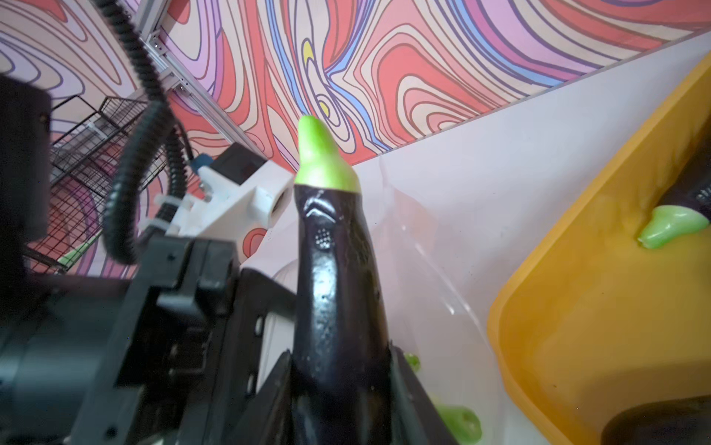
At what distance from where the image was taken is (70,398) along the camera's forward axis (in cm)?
9.1

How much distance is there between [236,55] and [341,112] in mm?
252

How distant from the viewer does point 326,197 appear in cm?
9.4

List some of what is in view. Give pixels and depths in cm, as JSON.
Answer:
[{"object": "eggplant", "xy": [338, 289], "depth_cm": 8.8}]

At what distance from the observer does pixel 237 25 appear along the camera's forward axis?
49.1cm

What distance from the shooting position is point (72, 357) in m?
0.092

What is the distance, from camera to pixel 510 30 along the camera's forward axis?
359 millimetres

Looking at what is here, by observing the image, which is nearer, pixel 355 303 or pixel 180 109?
pixel 355 303

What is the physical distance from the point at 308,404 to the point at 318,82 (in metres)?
0.550

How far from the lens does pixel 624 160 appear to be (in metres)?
0.182

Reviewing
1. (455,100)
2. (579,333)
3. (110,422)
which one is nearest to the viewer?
(110,422)

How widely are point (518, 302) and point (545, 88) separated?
38.3cm

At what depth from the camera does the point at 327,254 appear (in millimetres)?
91

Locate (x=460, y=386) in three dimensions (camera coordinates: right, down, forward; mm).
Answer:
(104, 136, 222)

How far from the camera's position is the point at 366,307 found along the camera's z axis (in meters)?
0.088

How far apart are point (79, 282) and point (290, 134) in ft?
1.929

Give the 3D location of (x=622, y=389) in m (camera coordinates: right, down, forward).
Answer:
(0.187, 0.104, 0.166)

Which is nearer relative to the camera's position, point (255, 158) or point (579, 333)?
point (255, 158)
